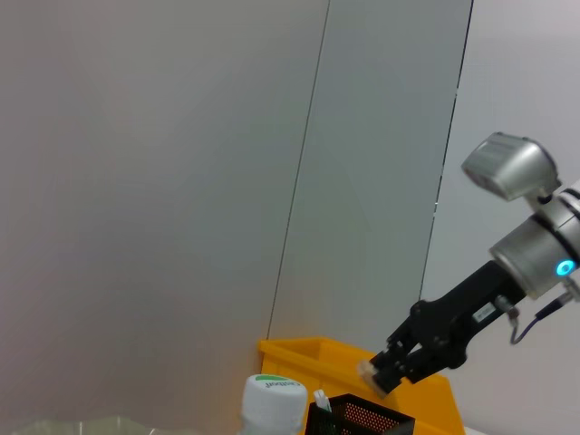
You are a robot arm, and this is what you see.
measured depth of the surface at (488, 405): 36.2 inches
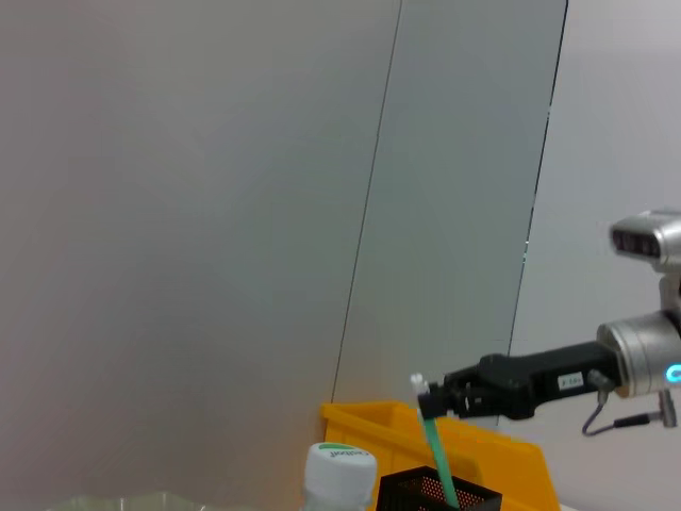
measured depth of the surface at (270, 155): 23.5 inches
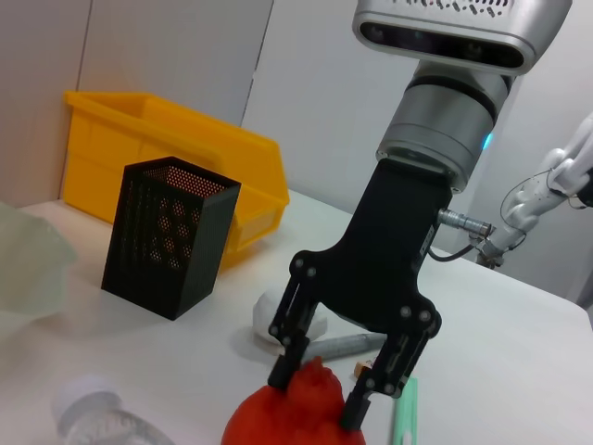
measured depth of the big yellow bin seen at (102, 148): 23.0 inches
